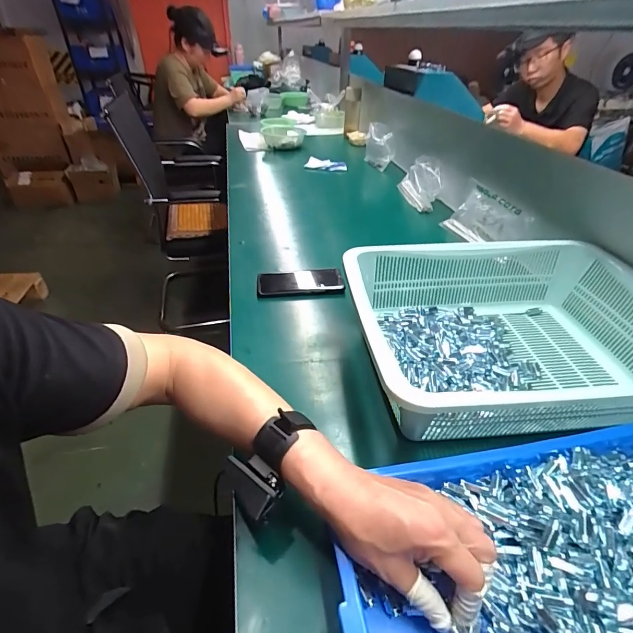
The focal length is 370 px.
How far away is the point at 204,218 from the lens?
5.343ft

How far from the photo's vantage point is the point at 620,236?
0.537 m

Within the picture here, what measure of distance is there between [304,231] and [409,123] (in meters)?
0.597

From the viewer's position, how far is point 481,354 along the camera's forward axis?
20.22 inches

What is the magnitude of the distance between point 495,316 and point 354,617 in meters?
0.506

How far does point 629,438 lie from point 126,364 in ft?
1.775

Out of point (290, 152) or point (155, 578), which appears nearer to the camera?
point (155, 578)

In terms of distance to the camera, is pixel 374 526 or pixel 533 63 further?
pixel 533 63

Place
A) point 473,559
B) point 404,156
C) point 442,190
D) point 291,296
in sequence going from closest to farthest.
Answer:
point 473,559, point 291,296, point 442,190, point 404,156

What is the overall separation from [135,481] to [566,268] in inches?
51.53

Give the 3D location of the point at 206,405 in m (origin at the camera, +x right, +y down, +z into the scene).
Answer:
(-0.110, 0.089, 0.368)

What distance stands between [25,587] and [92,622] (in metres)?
0.113

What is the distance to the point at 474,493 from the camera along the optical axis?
38.0 cm

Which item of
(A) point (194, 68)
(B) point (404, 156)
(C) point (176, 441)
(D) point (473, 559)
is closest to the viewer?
(D) point (473, 559)

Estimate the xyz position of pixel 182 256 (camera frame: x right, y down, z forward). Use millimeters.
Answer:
(-548, -245, 1507)

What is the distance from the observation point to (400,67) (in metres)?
1.338

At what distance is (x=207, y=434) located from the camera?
1.246 m

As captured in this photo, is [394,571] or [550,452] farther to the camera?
[550,452]

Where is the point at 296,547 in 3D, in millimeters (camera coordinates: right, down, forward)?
(-19, 222, 354)

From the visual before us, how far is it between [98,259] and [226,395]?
207.0 centimetres

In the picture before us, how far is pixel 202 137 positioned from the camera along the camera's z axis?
7.248 ft

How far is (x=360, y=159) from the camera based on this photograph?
1429 millimetres

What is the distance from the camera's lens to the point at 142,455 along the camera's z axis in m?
1.226
